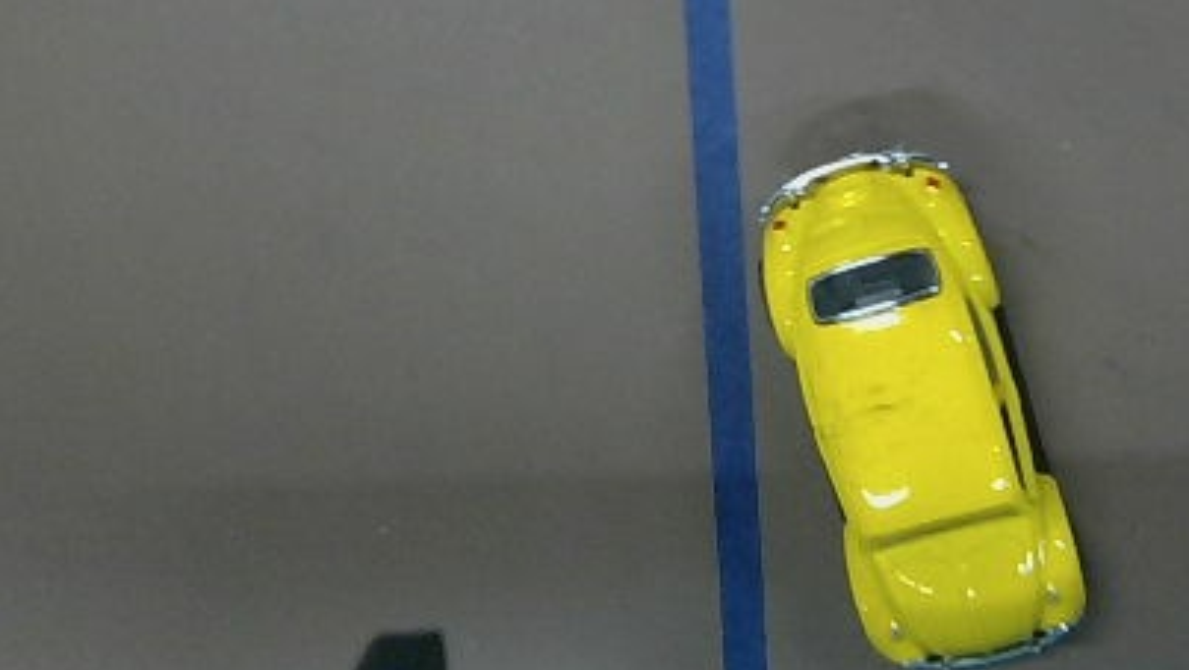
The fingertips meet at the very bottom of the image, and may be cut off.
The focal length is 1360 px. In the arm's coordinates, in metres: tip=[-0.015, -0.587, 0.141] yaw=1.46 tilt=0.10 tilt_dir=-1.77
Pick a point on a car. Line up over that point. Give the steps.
Car: at (877, 267)
Where the gripper would land: (874, 415)
Gap right in the image ≈ 0.001 m
Gap up in the image ≈ 0.028 m
Image right, in the arm's axes = (cos(yaw), sin(yaw)) = (cos(1.46), sin(1.46)) = (0.111, 0.994)
Image up, in the arm's axes = (-sin(yaw), cos(yaw)) = (-0.994, 0.111)
Move = gap right · image right + gap up · image up = 0.001 · (0.111, 0.994) + 0.028 · (-0.994, 0.111) = (-0.028, 0.004) m
Goal = tip + move = (-0.015, -0.587) + (-0.028, 0.004) = (-0.043, -0.583) m
Distance to move = √((-0.028)² + 0.004²) = 0.028 m
Lined up already (within 0.02 m)? 0.028 ≥ 0.02, so no
